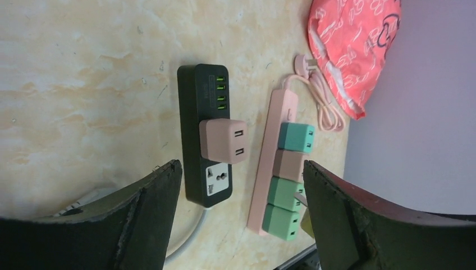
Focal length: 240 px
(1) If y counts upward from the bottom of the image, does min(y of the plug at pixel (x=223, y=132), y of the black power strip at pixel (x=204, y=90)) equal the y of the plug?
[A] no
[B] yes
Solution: [B]
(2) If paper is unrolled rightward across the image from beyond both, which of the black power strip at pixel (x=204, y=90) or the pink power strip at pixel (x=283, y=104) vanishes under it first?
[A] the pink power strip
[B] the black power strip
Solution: [B]
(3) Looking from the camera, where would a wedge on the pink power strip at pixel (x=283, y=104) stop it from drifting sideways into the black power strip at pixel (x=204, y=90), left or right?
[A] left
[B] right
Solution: [A]
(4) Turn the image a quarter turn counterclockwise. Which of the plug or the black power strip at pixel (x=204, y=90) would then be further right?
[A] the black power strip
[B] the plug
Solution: [B]
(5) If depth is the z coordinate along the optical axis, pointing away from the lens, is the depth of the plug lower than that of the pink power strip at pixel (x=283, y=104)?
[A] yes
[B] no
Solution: [A]
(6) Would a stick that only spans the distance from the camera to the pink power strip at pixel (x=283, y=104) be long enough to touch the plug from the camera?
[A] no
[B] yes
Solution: [B]
